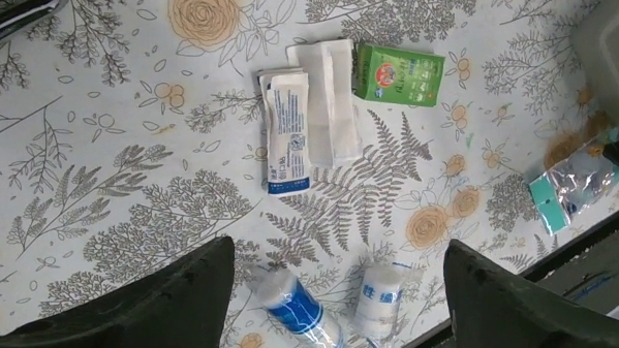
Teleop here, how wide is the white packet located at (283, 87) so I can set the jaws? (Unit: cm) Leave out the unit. 2.6
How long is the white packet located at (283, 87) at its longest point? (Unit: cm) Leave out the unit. 8.4
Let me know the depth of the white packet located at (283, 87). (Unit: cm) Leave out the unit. 27.6
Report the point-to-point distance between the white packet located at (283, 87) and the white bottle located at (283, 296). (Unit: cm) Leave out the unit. 14.4
